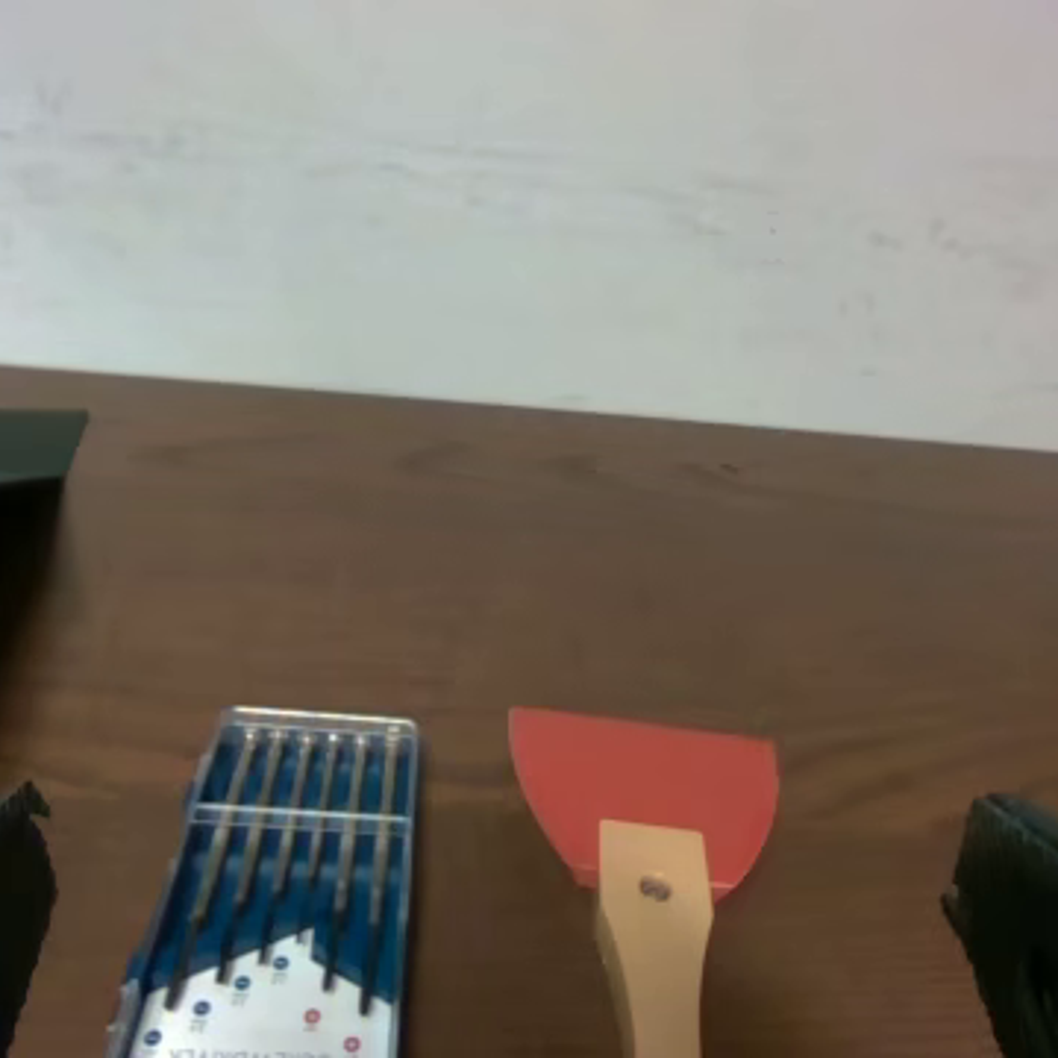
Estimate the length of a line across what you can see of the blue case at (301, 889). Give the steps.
Physical size ≈ 7.2 cm
Opposite edges: (169, 880), (410, 898)
Size in pixels = √((410 − 169)² + (898 − 880)²) = 242 px
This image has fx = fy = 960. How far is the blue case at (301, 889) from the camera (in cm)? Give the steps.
Depth = focal length × physical size / size in pixels = 960 × 7.2 / 242 = 28.6 cm
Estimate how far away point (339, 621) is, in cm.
40.6
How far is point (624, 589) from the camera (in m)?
0.45
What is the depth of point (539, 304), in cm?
58.7
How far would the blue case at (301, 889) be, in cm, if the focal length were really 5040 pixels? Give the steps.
Depth = focal length × physical size / size in pixels = 5040 × 7.2 / 242 = 150.0 cm
